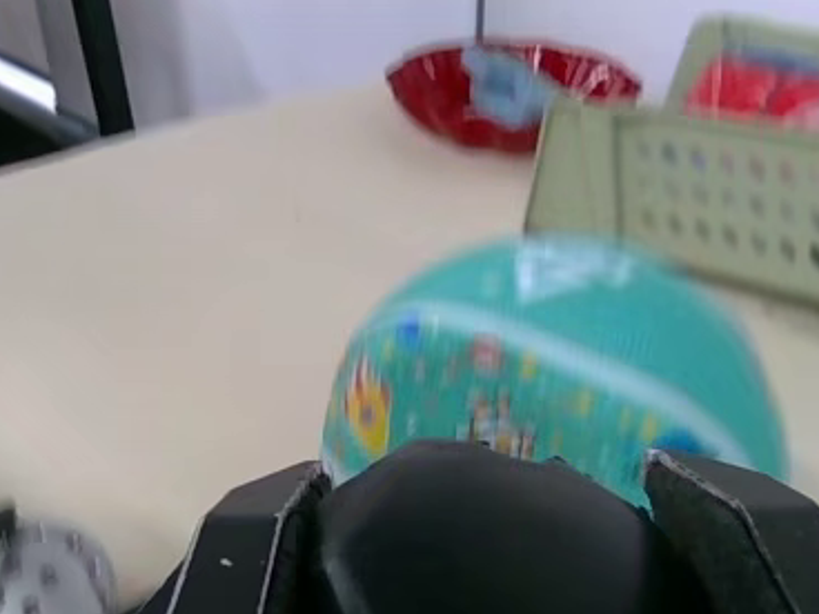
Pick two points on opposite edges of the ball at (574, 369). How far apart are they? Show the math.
Real span ≈ 15.1 cm
Endpoints: (347, 351), (769, 385)
Span in pixels = √((769 - 347)² + (385 - 351)²) = 423 px
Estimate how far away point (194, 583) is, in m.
0.068
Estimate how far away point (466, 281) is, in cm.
30.5
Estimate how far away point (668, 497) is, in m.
0.088
